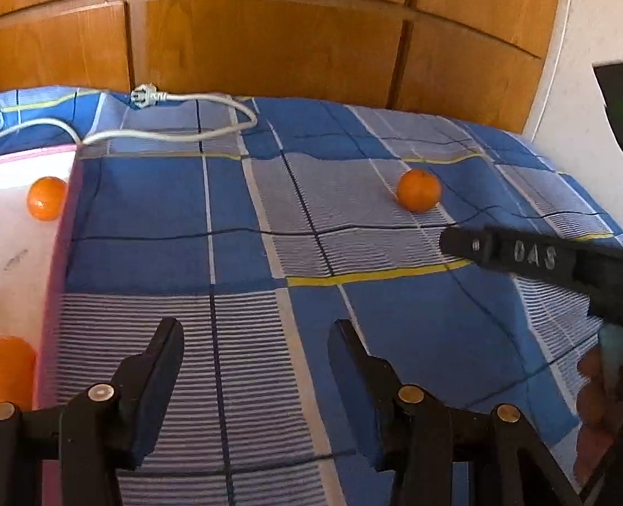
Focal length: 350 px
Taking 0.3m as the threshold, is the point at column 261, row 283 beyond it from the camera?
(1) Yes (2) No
2
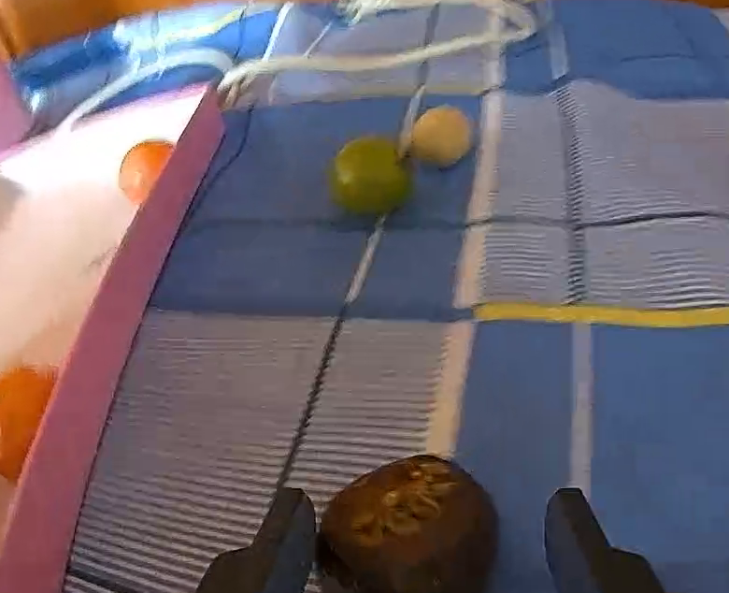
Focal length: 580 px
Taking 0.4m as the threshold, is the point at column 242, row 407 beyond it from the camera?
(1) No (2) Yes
1
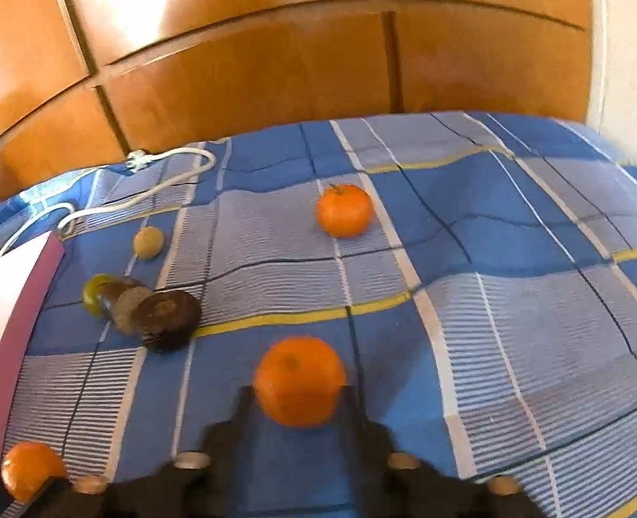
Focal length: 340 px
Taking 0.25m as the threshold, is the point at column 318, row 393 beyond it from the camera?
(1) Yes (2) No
2
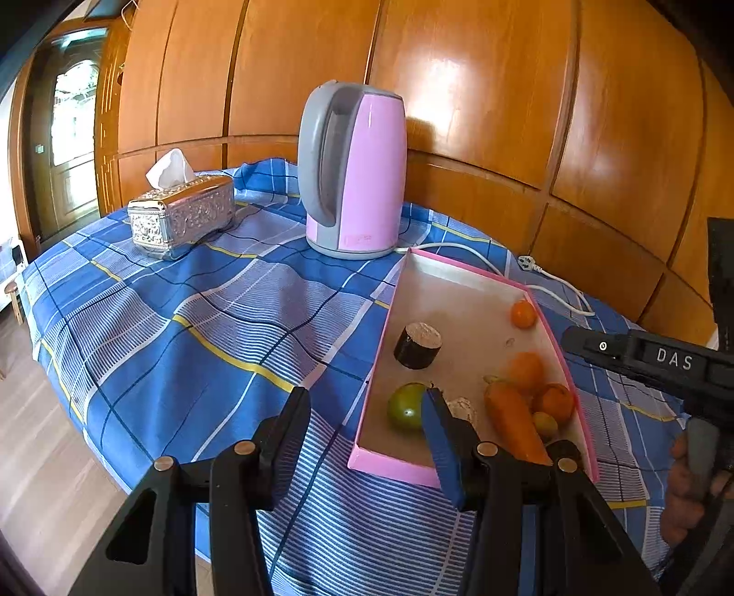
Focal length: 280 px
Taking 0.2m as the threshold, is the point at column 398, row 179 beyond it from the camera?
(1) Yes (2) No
1
